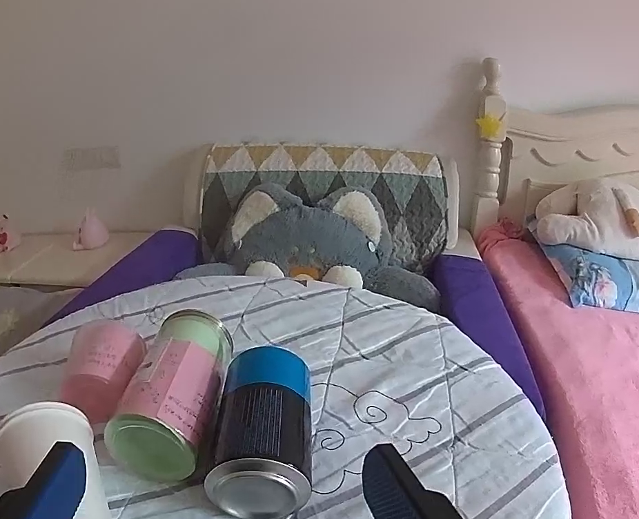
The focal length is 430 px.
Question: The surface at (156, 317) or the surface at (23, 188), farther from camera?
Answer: The surface at (23, 188).

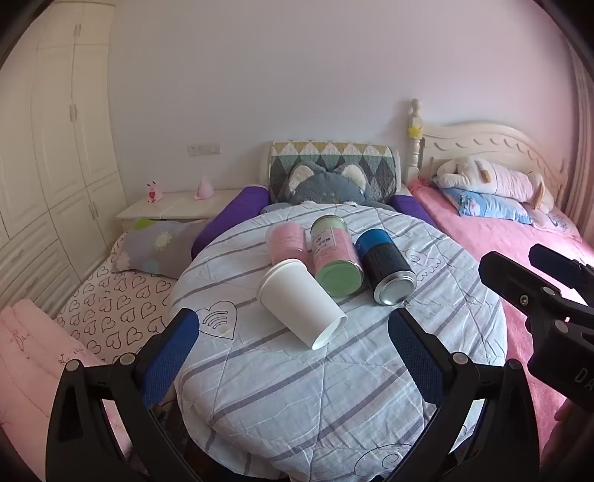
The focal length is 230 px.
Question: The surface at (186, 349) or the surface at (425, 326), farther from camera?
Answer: The surface at (425, 326).

